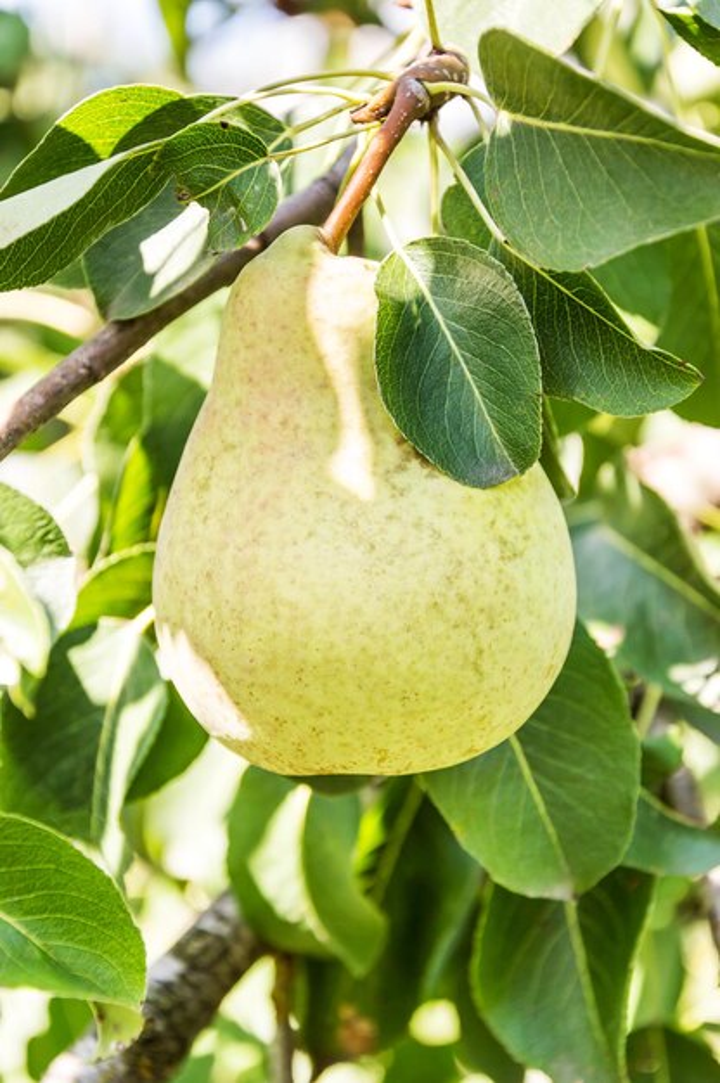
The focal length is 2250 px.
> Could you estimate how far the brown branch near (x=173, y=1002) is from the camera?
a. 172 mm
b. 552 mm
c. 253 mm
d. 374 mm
b. 552 mm
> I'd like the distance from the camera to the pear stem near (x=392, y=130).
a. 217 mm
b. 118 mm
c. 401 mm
c. 401 mm
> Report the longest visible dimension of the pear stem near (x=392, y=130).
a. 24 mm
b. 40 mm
b. 40 mm
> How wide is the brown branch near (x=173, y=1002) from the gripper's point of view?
18 mm.
